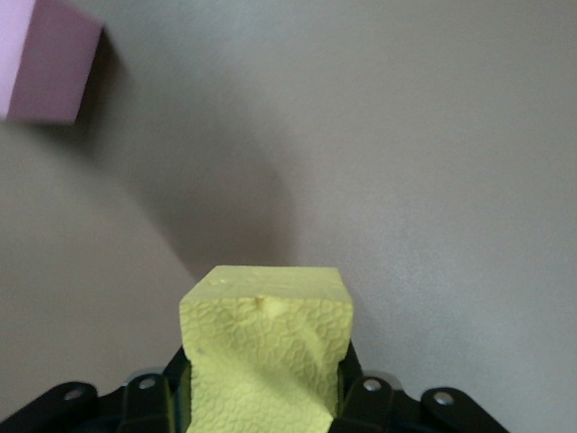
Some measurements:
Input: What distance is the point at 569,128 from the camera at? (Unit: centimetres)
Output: 22.9 centimetres
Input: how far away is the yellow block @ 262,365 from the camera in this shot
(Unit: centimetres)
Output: 12.8 centimetres
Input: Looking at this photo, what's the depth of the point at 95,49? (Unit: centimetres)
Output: 22.4 centimetres
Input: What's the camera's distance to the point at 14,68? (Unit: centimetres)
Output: 17.2 centimetres
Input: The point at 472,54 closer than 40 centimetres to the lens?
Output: yes
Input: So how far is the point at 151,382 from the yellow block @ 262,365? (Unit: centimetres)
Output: 3.5 centimetres
